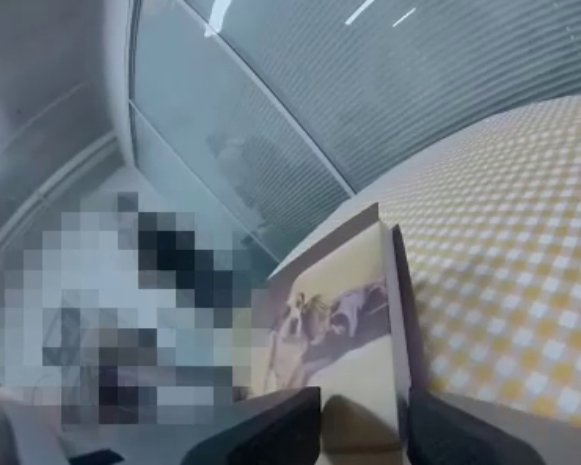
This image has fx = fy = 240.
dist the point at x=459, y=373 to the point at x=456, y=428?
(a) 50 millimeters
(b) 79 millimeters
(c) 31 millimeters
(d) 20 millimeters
(b)
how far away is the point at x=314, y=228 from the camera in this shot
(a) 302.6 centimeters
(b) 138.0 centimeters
(b)
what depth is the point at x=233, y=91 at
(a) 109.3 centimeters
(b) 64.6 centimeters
(a)
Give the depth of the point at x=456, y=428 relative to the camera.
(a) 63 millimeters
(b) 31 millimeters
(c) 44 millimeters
(c)
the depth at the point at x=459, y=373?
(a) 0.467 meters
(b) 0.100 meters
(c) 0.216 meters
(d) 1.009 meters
(b)
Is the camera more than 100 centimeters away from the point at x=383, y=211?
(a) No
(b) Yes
(a)
